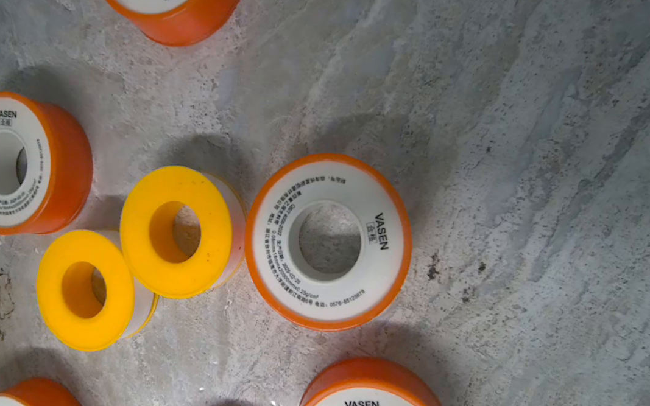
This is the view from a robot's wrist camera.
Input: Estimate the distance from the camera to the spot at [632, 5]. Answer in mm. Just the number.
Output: 184
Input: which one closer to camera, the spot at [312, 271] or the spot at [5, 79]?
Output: spot at [312, 271]
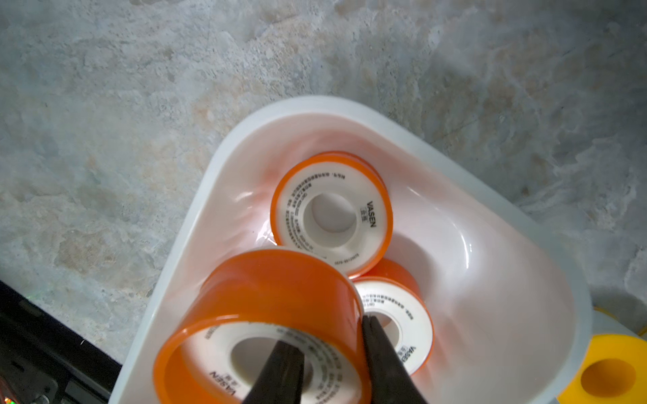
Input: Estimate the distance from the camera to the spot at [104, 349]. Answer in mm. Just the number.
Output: 207
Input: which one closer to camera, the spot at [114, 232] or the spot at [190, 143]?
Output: spot at [190, 143]
